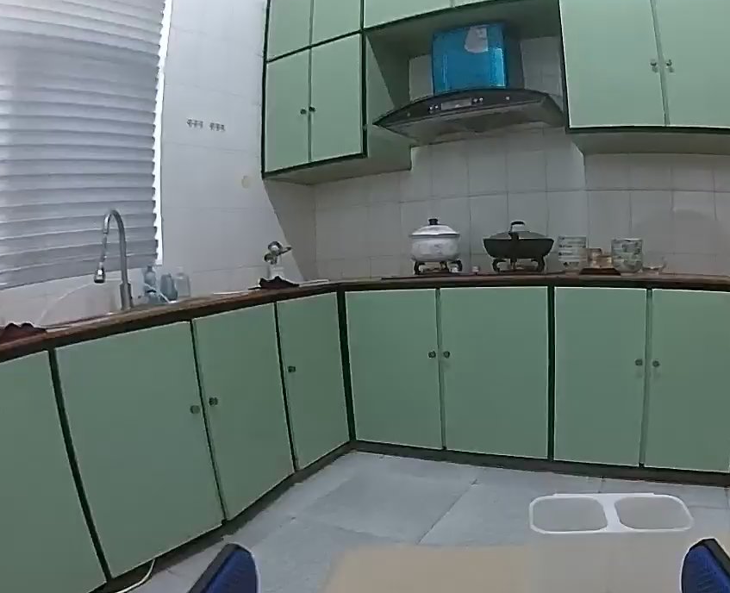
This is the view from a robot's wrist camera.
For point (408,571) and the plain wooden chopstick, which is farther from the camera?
Not in the image
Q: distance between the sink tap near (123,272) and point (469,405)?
1.48 m
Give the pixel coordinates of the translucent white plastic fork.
Not in the image
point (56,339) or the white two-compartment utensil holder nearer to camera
The white two-compartment utensil holder
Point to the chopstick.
Chopstick not found
